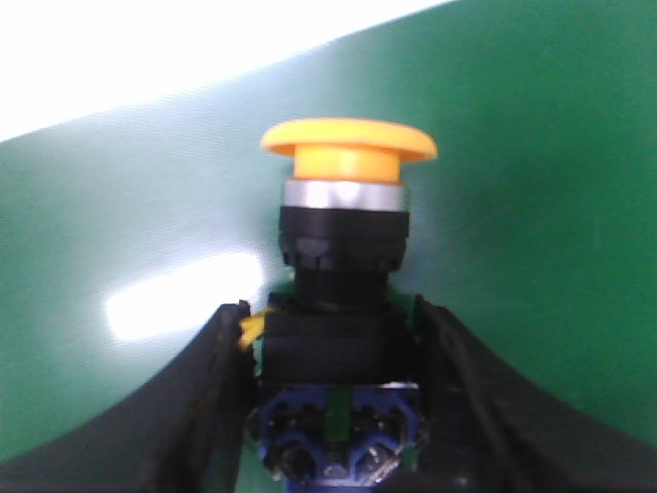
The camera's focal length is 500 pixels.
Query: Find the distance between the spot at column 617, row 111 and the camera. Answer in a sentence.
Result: It's roughly 16.0 cm from the lens.
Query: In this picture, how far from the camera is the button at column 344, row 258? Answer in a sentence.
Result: It's 12.4 cm away.
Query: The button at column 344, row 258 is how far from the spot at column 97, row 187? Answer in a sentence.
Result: I'd say 8.6 cm.
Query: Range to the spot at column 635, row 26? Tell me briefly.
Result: Looks like 15.7 cm.
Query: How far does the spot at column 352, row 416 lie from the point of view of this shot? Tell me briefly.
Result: Maybe 13.1 cm.
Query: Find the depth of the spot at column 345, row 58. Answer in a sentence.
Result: I'd estimate 15.7 cm.
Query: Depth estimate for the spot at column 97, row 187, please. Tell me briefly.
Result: Close to 15.9 cm.
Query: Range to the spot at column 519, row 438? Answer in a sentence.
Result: That's 8.4 cm.
